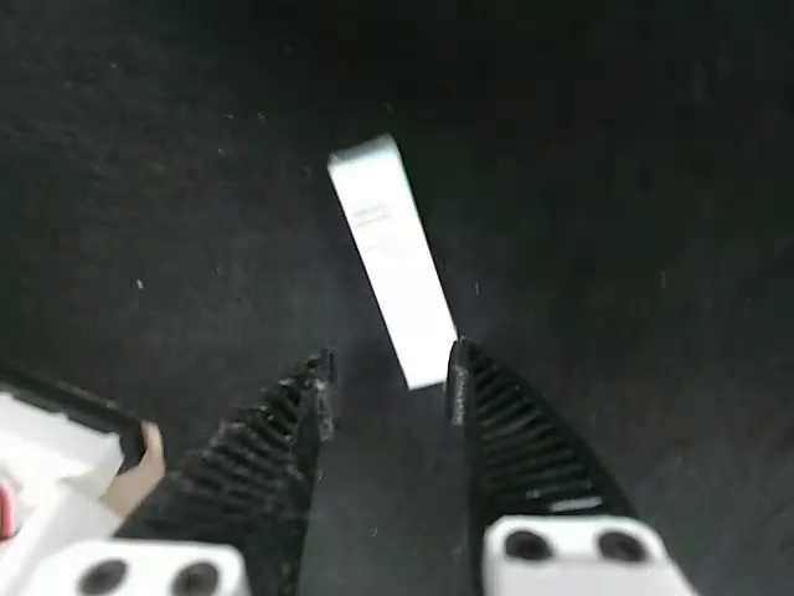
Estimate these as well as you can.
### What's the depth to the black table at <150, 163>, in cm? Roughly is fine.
13 cm

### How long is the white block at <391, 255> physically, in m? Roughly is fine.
0.07 m

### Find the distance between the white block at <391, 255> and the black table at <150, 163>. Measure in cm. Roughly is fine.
6 cm

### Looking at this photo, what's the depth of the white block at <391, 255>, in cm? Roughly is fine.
14 cm

